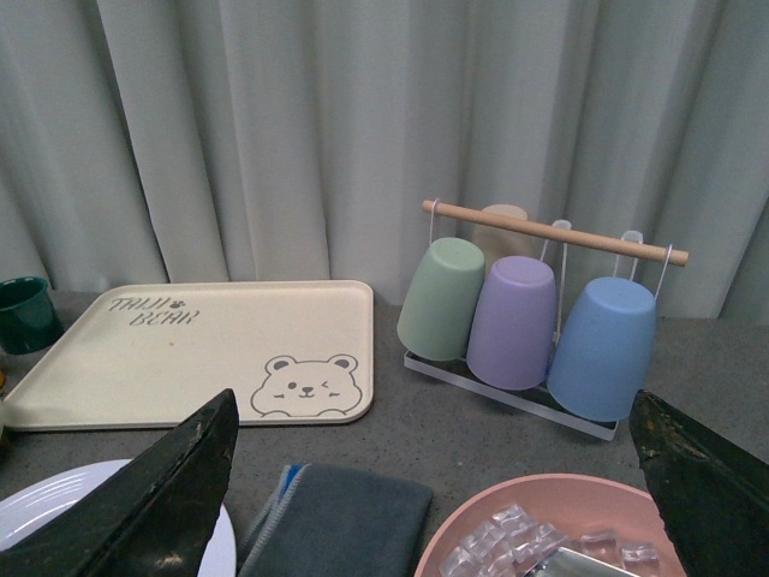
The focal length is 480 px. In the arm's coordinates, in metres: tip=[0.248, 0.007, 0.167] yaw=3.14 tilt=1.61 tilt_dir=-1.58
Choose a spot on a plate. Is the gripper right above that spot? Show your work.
Plate: at (28, 510)
Spot straight below the gripper: below the image
Gap right in the image ≈ -0.293 m
Gap up in the image ≈ 0.171 m
Image right, in the arm's axes = (cos(yaw), sin(yaw)) = (cos(3.14), sin(3.14)) = (-1.000, 0.002)
Image up, in the arm's axes = (-sin(yaw), cos(yaw)) = (-0.002, -1.000)
Move = gap right × image right + gap up × image up = -0.293 × (-1.000, 0.002) + 0.171 × (-0.002, -1.000) = (0.293, -0.172) m
New position = tip + move = (0.248, 0.007) + (0.293, -0.172) = (0.541, -0.165) m
Distance to move = √(0.293² + (-0.172)²) = 0.340 m
Lined up (within 0.02 m)? 0.340 ≥ 0.02, so no
